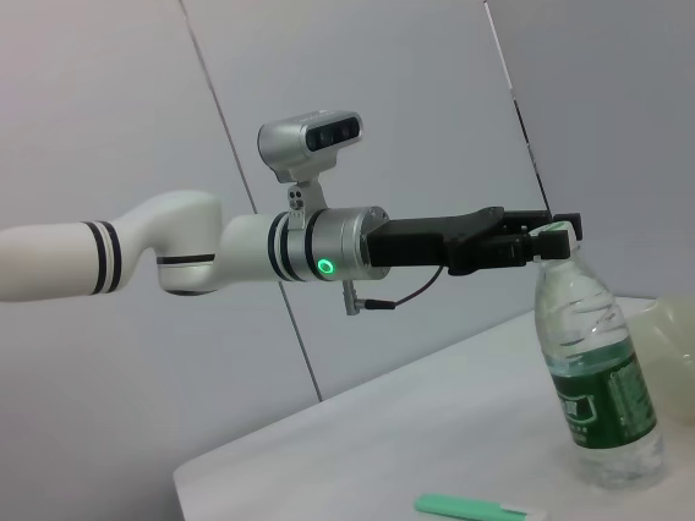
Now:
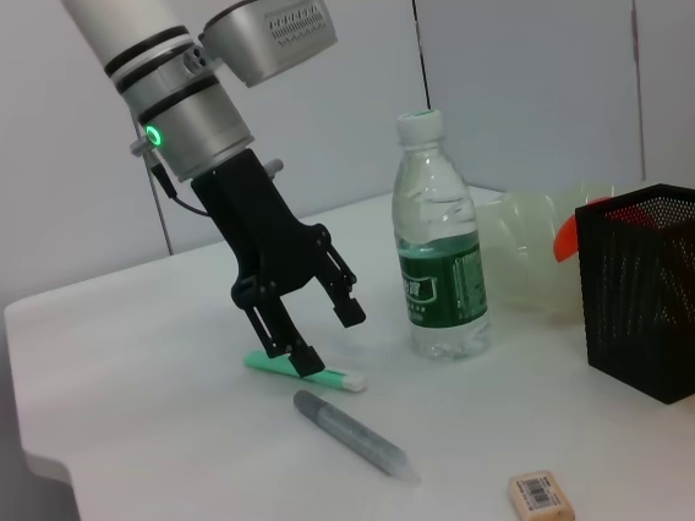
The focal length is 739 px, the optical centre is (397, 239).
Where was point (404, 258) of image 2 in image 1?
[556, 377]
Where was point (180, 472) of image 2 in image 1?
out of view
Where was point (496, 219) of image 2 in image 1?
[650, 328]
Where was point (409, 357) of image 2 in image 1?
[578, 485]
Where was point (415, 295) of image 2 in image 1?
[574, 415]
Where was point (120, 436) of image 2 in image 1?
out of view
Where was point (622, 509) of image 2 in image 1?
out of view
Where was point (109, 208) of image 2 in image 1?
[263, 361]
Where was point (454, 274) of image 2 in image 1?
[611, 390]
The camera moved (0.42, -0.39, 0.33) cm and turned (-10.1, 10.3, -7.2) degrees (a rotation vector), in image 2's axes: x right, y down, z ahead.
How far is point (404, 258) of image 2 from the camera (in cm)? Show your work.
Same point in image 1: (556, 377)
Lens distortion: small
Corrected for the turn = (556, 377) rotated by (10.1, -10.3, 7.2) degrees = (409, 254)
Parallax in x = 409 − 404 = 5 px, too small to triangulate
Estimated depth ≈ 53.8 cm
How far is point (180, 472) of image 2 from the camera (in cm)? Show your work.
Same point in image 1: out of view, so can't triangulate
Estimated depth ≈ 46.3 cm
